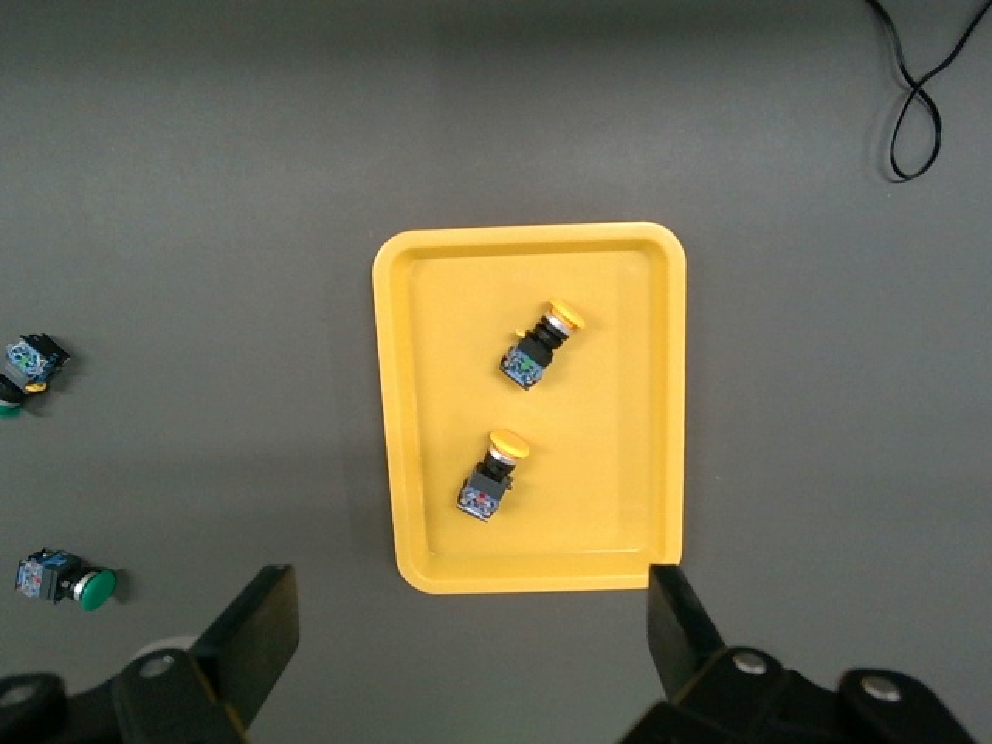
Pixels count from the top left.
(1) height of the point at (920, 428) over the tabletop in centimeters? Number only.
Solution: 0
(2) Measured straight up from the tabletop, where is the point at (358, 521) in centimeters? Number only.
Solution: 0
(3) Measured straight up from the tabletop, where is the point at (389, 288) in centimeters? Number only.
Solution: 3
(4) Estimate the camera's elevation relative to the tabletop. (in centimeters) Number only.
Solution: 55
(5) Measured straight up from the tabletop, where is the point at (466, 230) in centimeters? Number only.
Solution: 2
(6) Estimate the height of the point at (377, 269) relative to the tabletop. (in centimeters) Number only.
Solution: 3
